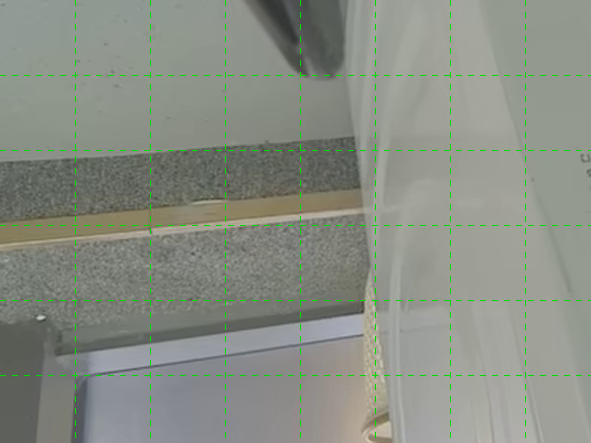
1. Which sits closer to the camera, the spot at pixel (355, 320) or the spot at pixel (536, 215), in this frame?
the spot at pixel (536, 215)
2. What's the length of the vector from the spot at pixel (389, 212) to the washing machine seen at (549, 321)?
31.4 cm
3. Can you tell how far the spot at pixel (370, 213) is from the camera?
66.4 cm
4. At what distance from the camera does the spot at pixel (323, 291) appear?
115.9 cm
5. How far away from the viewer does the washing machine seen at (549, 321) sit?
24.3 cm
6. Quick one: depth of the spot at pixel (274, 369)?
121.5 cm
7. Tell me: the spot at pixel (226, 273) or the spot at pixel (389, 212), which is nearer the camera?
the spot at pixel (389, 212)
